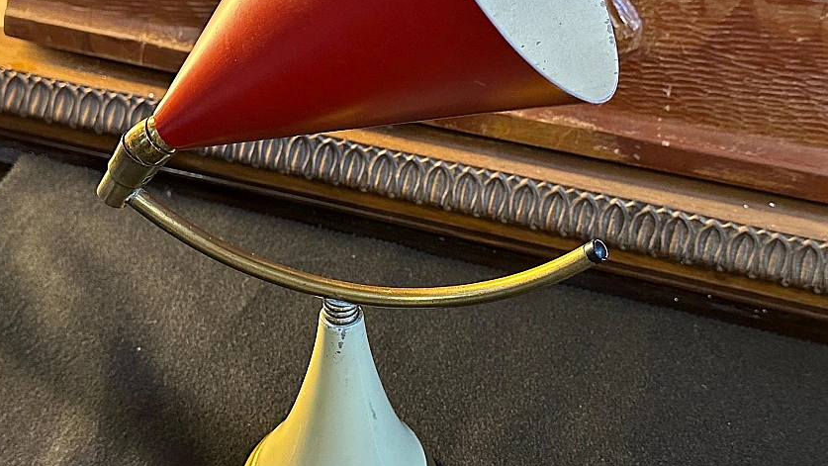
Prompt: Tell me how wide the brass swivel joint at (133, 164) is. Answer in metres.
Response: about 0.019 metres

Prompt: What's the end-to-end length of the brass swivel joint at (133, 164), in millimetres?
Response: about 38 millimetres

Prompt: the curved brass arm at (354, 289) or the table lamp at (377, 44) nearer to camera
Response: the table lamp

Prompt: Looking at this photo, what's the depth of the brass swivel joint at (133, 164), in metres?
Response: about 0.665 metres

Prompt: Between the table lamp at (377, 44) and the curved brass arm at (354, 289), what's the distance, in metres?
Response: about 0.134 metres

